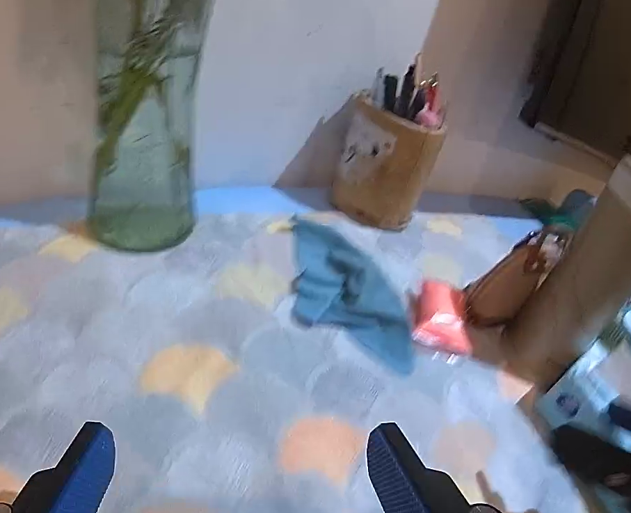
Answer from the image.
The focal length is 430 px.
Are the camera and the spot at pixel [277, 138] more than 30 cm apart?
yes
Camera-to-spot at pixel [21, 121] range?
Close to 28.3 cm.
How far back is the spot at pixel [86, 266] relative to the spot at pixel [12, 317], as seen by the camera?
5.3 cm more distance.
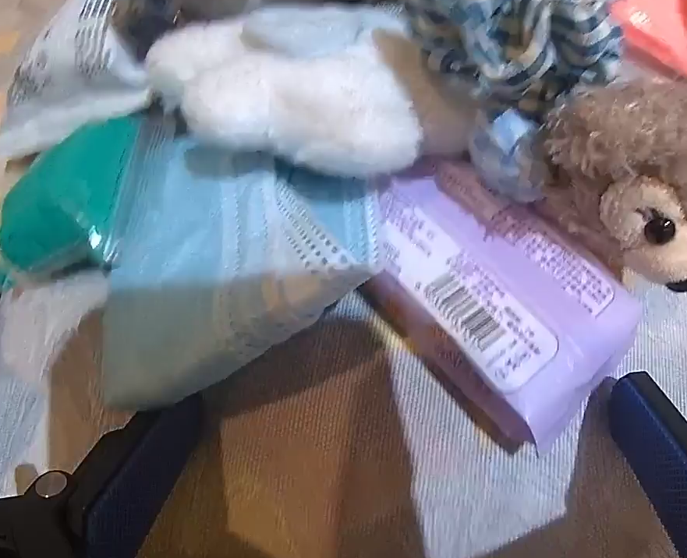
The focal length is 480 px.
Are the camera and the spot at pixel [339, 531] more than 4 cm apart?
yes
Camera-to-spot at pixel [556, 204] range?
Close to 9.2 cm.
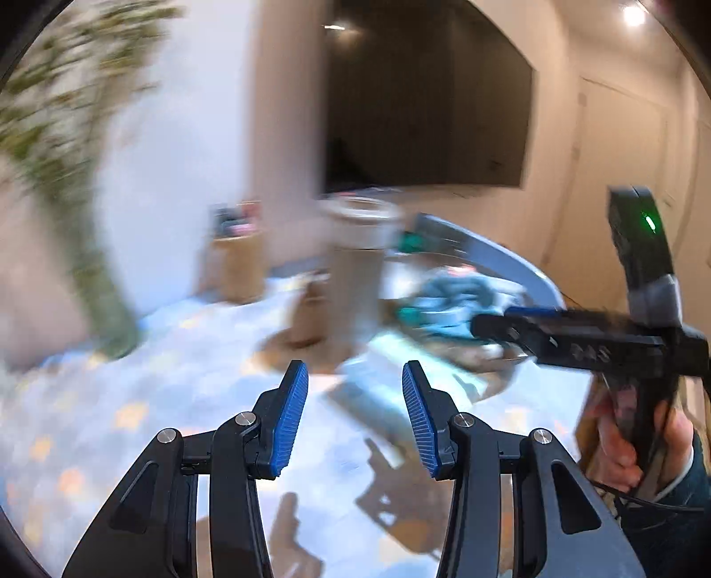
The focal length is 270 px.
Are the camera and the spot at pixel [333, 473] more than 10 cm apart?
yes
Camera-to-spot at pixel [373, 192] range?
Close to 47.0 cm.
